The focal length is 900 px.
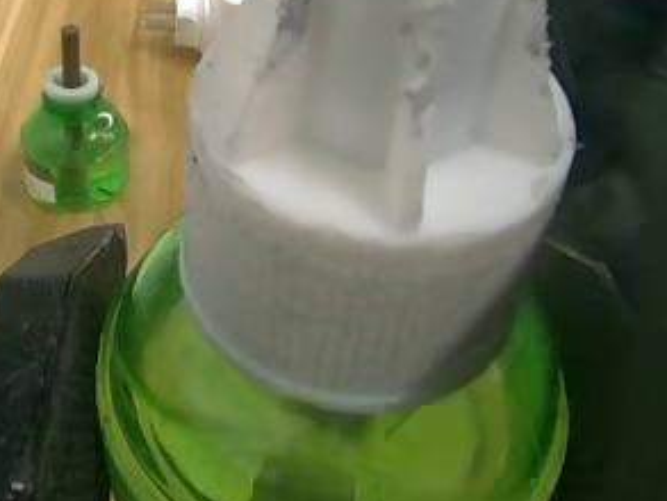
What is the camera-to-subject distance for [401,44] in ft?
0.175

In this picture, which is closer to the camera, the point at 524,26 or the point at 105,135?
the point at 524,26

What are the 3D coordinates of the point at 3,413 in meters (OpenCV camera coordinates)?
(-0.023, 0.012, 0.063)

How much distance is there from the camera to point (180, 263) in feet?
0.233

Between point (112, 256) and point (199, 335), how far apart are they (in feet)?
0.059

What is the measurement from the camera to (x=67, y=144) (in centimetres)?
33.6

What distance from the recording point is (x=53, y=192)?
0.343 meters

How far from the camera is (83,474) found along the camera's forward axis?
0.068 m

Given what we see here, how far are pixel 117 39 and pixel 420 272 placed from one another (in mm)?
409

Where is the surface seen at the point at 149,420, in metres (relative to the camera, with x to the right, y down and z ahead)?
(-0.014, 0.013, 0.070)

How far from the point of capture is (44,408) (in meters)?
0.063

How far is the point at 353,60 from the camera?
0.054 metres

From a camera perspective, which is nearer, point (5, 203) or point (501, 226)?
point (501, 226)

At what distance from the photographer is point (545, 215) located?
0.200 feet

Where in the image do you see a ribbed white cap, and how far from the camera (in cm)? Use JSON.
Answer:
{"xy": [410, 74], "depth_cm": 5.4}

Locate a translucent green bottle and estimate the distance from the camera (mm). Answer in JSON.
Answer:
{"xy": [331, 486], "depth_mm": 67}
